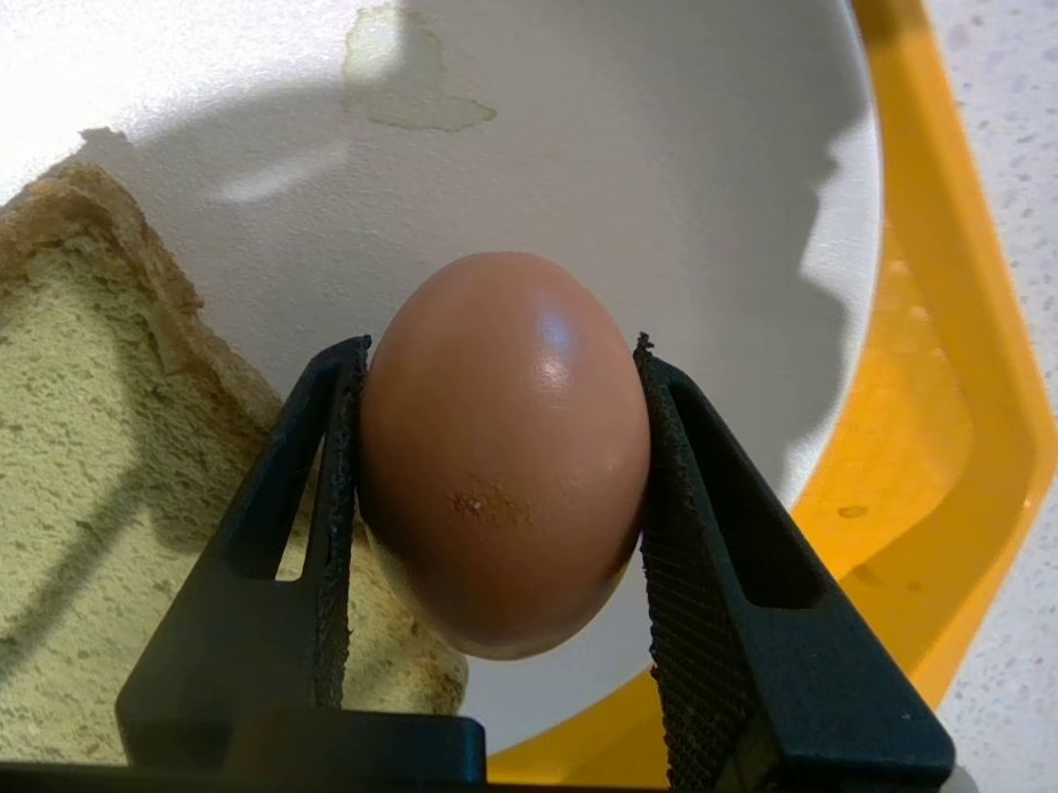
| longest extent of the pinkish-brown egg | 6 centimetres |
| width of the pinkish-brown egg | 4 centimetres |
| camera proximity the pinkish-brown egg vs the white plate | the pinkish-brown egg |
